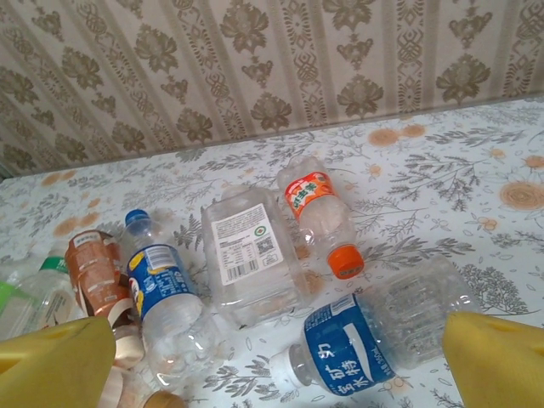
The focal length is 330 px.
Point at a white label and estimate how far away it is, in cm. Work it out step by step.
Pixel: (251, 256)
Edge pixels: (217, 254), (273, 232)
Apparent size = sqrt((273 - 217)^2 + (254 - 232)^2) = 60 px
True size: about 5.8 cm
Distance = focal length * true size / apparent size = 330 * 5.8 / 60 = 31.9 cm
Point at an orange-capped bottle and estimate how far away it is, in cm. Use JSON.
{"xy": [319, 213], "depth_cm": 32.4}
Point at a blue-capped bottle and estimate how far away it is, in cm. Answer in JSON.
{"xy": [162, 290], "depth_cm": 30.6}
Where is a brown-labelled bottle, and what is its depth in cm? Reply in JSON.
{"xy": [94, 268], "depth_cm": 35.5}
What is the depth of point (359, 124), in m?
0.496
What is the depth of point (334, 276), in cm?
33.5
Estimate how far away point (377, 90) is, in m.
0.493
